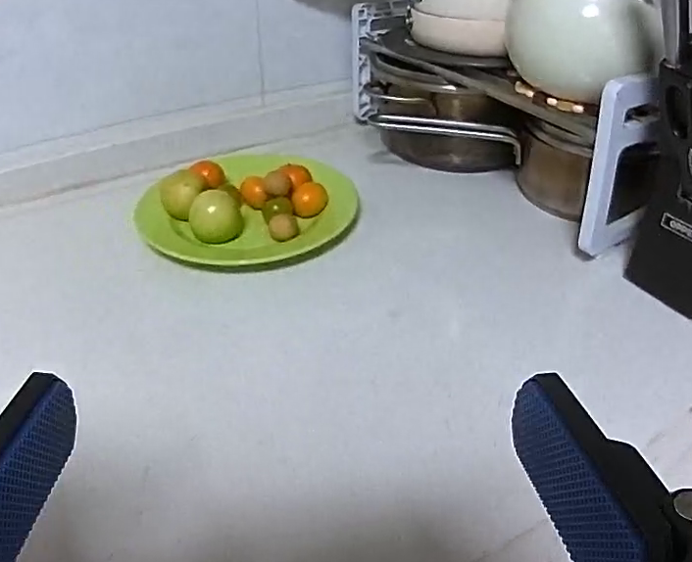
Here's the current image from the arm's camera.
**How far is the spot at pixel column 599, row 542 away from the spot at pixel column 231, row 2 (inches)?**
roughly 27.9 inches

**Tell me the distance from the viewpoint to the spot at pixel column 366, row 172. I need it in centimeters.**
About 69.3 centimeters.

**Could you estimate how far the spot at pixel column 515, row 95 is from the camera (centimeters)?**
Depth: 53.2 centimeters.

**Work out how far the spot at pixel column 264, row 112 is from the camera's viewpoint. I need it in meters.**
It's 0.740 meters away.

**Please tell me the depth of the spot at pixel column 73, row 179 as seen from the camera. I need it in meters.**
Roughly 0.659 meters from the viewpoint.

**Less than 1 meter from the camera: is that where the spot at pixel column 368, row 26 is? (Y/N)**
Y.

